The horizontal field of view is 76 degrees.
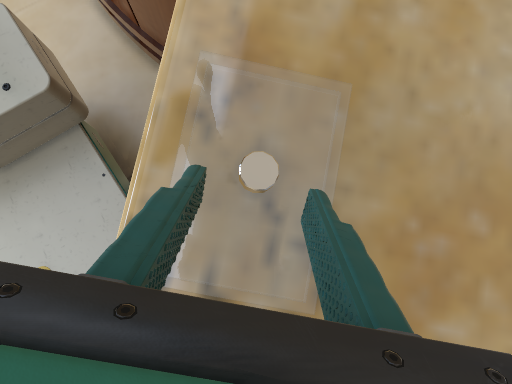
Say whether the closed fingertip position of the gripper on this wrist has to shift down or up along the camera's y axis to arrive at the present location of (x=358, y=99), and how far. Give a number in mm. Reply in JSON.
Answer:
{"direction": "up", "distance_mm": 82}

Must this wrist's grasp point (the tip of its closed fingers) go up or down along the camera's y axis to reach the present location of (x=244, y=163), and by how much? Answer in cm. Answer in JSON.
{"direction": "up", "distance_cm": 2.1}

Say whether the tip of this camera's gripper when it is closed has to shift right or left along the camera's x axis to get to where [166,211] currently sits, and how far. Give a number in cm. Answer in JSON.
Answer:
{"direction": "left", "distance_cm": 3.6}

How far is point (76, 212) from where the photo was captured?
86.9cm

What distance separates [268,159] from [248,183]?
2.2cm

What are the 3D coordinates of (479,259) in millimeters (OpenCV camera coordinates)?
(188, 57, 274)

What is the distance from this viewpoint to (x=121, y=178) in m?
0.952

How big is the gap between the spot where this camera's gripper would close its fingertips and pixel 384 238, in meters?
0.129

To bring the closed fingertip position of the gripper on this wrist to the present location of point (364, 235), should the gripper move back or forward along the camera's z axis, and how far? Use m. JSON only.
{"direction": "forward", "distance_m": 0.061}

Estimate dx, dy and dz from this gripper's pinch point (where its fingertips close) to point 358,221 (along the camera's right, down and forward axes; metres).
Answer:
(0.085, 0.023, 0.062)

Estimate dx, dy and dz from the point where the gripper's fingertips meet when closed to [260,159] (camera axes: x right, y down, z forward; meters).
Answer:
(0.004, -0.024, 0.014)

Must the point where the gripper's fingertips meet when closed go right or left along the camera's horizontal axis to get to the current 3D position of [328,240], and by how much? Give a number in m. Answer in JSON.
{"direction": "right", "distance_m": 0.033}

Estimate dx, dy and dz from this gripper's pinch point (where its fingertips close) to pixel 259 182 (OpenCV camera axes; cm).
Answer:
(0.3, -0.8, 1.2)

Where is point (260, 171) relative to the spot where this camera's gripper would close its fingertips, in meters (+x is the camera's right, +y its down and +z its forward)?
(0.004, -0.016, 0.013)

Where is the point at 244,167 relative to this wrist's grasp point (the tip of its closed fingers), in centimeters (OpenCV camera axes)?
(-0.7, -1.8, 1.3)

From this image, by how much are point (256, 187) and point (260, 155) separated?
22 mm

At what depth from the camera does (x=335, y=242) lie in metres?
0.143

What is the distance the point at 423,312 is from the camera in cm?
26.6

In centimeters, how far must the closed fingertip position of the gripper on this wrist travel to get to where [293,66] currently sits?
13.5

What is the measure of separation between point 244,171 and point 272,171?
19 mm
